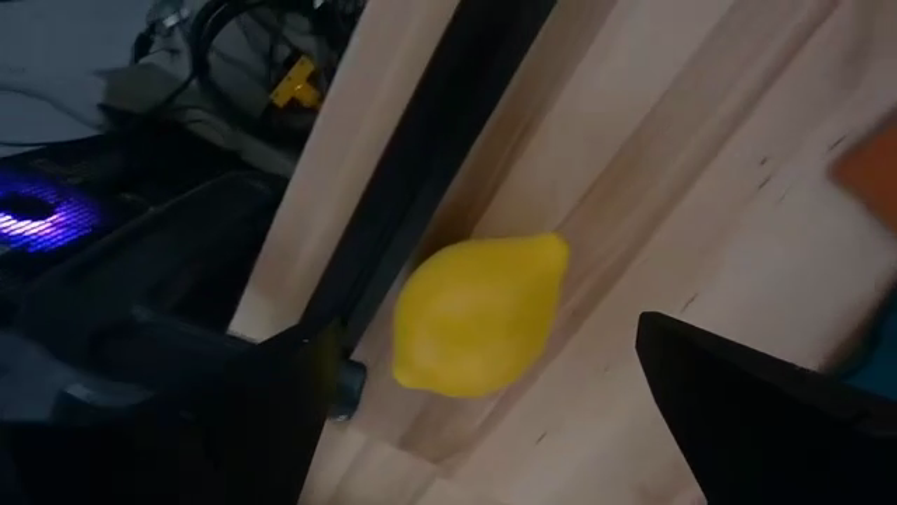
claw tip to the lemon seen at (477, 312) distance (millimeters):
10
